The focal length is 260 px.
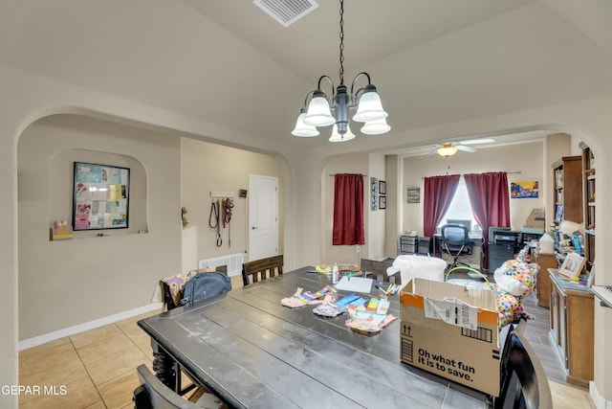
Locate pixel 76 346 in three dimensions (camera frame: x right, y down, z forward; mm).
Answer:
(-2291, 1410, 2584)

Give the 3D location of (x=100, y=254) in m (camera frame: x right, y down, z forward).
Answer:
(-2.37, 0.58, 3.00)

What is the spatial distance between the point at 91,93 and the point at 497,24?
2.77 meters

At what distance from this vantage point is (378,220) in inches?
238

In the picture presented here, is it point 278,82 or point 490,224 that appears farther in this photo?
point 490,224

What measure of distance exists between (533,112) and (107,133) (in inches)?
167

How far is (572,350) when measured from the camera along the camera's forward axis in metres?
2.05

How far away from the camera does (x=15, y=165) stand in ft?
4.97

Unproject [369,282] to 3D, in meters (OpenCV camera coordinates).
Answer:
(0.52, 0.64, 2.13)

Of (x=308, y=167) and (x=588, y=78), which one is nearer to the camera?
(x=588, y=78)

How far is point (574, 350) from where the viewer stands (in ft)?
6.69

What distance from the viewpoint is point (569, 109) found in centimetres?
195

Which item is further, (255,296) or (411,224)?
(411,224)

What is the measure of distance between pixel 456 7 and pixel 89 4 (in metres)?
2.13

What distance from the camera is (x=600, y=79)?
1755 millimetres

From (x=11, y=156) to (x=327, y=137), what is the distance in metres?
2.84

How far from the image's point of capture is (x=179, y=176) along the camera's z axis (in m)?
3.66

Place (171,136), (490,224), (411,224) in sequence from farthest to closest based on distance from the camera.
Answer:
(411,224)
(490,224)
(171,136)

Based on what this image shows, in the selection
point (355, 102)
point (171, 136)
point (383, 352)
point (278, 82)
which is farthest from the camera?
point (171, 136)

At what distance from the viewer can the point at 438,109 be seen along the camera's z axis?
7.89 ft

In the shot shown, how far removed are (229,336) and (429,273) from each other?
1.59m

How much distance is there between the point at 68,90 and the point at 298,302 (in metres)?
2.07

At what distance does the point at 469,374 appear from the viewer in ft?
3.09
